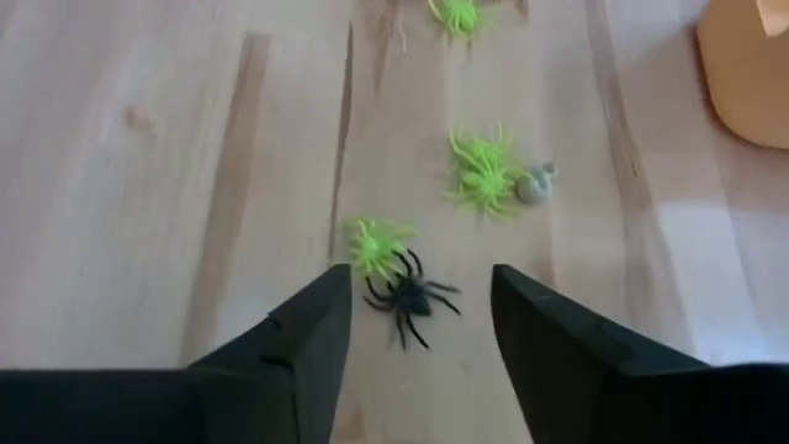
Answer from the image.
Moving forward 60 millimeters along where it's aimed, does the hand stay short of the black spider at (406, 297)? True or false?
false
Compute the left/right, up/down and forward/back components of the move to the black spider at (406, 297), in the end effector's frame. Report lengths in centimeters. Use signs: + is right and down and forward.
-0.6, 2.1, 2.8
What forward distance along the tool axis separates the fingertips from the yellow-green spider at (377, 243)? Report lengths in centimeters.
3.9
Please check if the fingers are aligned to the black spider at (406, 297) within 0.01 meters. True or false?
false
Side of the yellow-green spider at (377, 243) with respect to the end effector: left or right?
left
